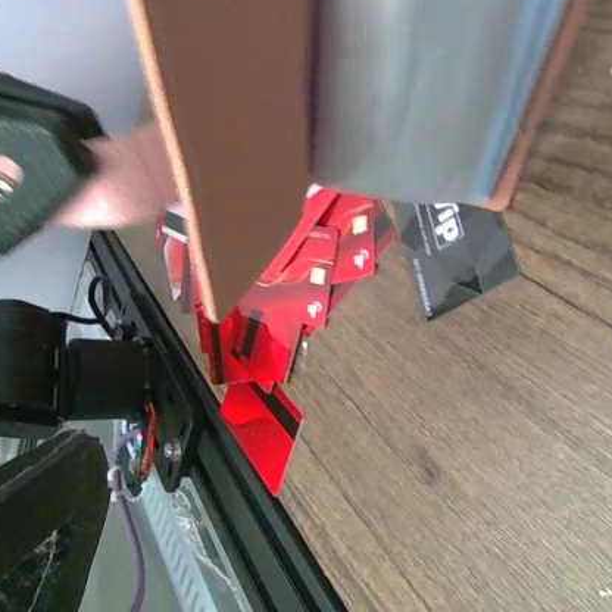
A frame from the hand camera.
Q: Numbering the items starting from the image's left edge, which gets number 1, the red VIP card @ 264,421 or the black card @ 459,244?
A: The red VIP card.
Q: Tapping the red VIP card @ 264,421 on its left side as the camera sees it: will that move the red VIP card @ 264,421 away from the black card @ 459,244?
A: No.
